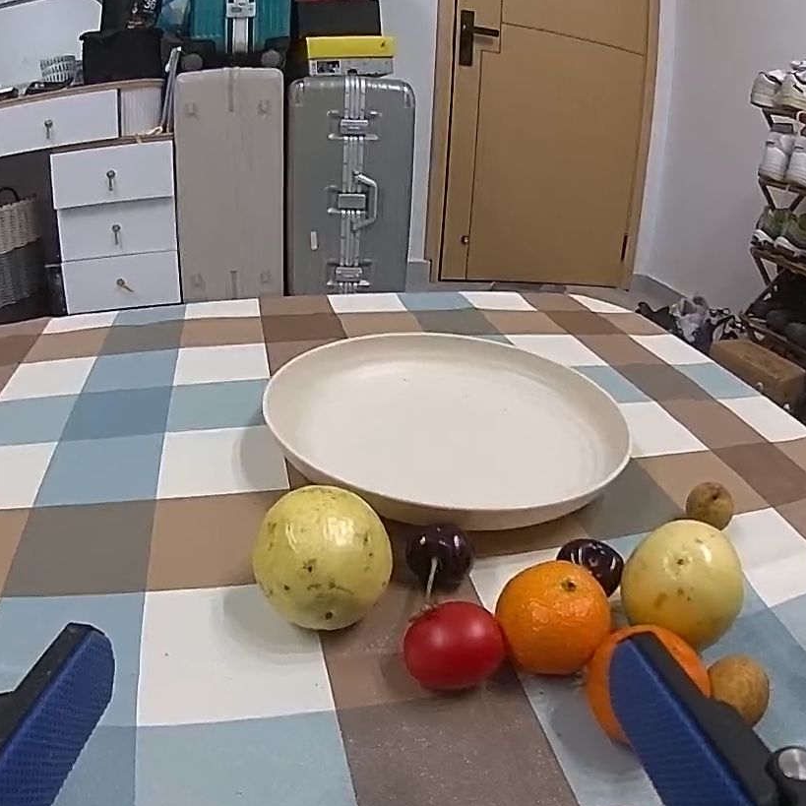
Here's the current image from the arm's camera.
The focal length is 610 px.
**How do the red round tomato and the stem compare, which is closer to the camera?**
The red round tomato.

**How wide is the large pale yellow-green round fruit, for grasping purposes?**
4.7 centimetres.

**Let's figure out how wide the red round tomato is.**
3.3 centimetres.

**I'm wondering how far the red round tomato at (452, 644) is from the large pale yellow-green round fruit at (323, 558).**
4.9 centimetres.

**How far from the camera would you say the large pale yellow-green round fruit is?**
19.2 centimetres.

